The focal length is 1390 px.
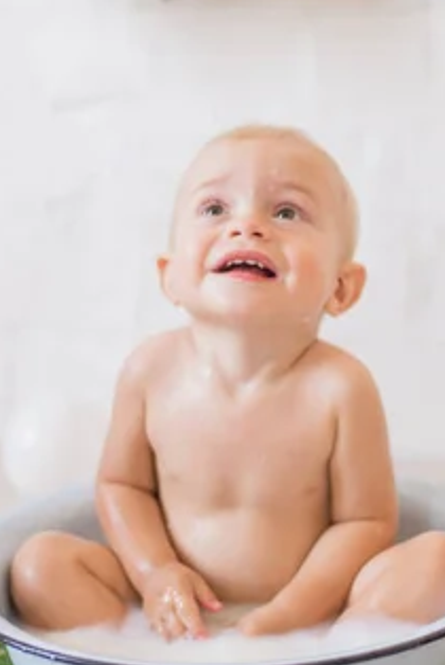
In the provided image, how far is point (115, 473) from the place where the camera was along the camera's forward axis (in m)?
1.17

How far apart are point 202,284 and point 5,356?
2.83ft

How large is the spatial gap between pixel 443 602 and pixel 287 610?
12 centimetres

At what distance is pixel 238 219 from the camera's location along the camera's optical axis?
1.11 meters

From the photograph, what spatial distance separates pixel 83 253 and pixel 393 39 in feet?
1.62

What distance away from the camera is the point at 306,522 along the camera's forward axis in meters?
1.13

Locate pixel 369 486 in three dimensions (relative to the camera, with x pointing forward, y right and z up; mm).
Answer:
(1122, 119, -124)

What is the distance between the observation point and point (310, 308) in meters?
1.11

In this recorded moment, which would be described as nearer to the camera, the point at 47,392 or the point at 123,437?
the point at 123,437

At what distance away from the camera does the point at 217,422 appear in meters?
1.12

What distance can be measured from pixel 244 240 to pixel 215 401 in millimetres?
134

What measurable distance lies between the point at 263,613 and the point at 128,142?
35.5 inches

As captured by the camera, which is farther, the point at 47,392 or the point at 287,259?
the point at 47,392

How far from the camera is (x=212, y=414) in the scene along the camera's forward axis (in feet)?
3.68

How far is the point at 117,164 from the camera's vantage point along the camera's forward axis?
1.84 m

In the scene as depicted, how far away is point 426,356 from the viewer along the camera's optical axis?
73.0 inches

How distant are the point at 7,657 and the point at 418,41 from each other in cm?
94

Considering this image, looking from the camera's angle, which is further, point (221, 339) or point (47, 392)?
point (47, 392)

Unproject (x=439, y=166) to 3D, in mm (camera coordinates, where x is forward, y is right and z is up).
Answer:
(1789, 279, 214)

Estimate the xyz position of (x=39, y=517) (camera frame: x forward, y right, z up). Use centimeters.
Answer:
(121, -16, -16)

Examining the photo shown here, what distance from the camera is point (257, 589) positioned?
1135mm
